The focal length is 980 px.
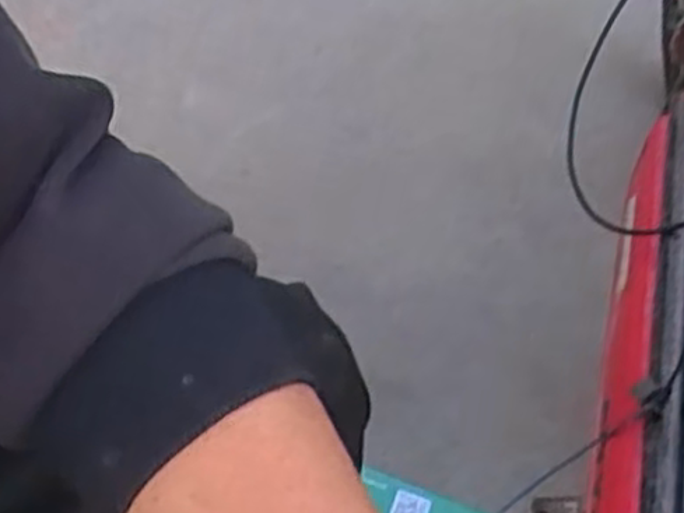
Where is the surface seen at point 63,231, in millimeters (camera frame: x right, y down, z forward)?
(-82, -7, 289)

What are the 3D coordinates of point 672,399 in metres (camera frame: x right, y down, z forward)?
(0.192, 0.083, 0.564)

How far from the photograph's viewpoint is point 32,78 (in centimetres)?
29.1

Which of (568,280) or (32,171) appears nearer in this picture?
(32,171)

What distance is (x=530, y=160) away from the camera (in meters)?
1.136

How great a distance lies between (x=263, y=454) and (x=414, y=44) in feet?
3.368

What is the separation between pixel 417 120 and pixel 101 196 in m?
0.913

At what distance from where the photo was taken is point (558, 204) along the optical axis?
1.068 meters

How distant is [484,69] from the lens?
1.218 metres

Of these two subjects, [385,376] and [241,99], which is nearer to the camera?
[385,376]

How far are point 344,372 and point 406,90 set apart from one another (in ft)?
2.779

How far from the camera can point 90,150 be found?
0.308 m

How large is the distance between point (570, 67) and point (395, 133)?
22.9 cm

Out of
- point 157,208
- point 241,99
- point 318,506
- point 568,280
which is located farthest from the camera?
point 241,99

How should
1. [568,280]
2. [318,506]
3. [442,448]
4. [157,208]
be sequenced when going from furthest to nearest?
[568,280] → [442,448] → [157,208] → [318,506]

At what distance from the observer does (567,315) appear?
1.020 metres

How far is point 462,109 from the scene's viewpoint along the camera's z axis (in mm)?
1187

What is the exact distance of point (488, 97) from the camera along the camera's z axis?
119.8 centimetres

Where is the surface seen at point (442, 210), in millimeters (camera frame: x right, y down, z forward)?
(112, -51, 1092)

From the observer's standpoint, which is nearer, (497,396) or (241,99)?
(497,396)

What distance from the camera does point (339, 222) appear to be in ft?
3.558

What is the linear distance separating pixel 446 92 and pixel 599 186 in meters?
0.285

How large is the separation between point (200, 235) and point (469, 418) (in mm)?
654
